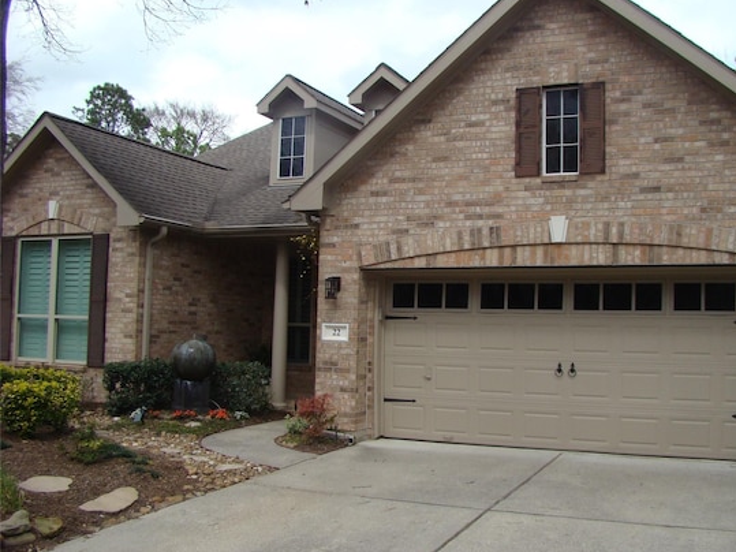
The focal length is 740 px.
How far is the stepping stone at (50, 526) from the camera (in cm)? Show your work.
Opposite edges: (32, 525), (64, 525)
True size ≈ 26.9 cm
Size in pixels = 64 − 32 = 32 px
Distance = focal length × true size ÷ size in pixels = 740 × 26.9 ÷ 32 = 622.1 cm
